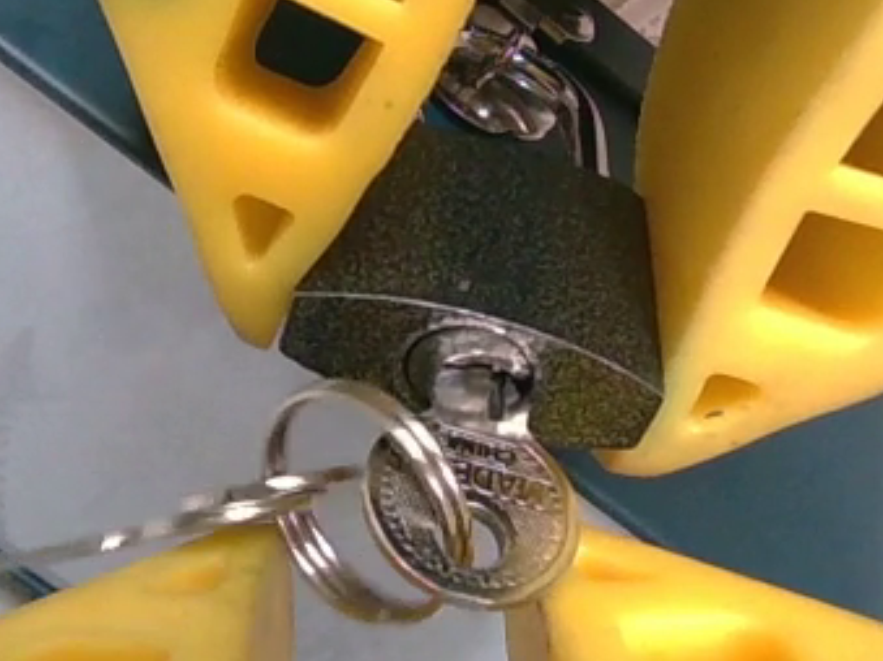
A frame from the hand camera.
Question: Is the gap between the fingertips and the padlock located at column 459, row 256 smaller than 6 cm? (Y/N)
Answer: Y

